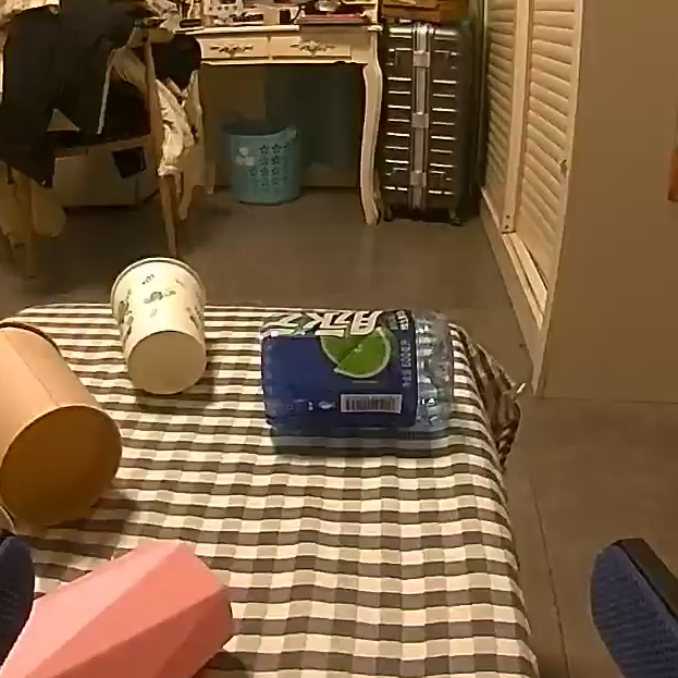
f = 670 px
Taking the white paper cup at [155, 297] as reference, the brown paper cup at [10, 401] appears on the left side in the photo.
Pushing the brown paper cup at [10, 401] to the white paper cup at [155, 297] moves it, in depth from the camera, farther
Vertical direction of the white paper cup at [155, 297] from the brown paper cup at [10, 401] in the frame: up
